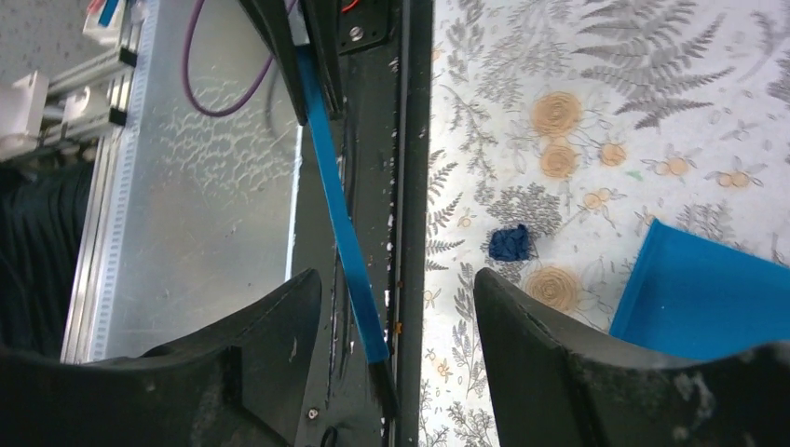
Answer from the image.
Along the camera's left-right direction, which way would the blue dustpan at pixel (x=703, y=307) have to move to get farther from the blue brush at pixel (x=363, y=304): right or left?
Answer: right
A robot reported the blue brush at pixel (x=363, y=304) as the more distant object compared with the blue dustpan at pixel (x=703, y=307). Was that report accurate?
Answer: no
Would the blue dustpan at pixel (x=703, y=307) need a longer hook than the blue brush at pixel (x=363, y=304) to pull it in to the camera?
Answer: yes
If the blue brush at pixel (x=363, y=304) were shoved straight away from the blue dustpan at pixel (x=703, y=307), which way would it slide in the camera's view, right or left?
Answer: left
